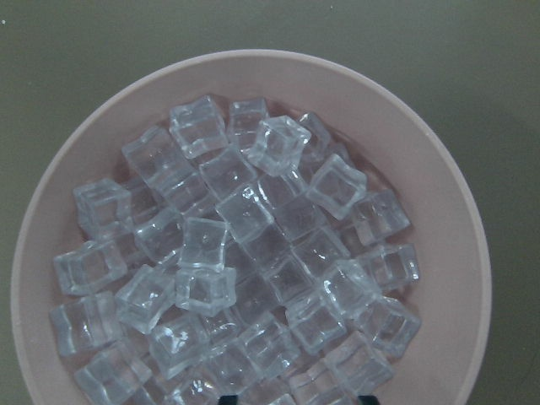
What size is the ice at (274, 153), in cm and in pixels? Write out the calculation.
Real size ≈ 2.9 cm
Edges: (266, 172), (290, 118)
Apparent size = √((290 - 266)² + (172 - 118)²) = 59 px
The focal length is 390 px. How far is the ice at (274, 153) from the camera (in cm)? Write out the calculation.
Depth = focal length · real size / apparent size = 390 · 2.9 / 59 = 19.2 cm
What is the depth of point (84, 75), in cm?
29.3
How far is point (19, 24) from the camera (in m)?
0.305
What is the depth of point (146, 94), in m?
0.183
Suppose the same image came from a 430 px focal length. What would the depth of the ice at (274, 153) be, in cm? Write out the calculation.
Depth = focal length · real size / apparent size = 430 · 2.9 / 59 = 21.1 cm
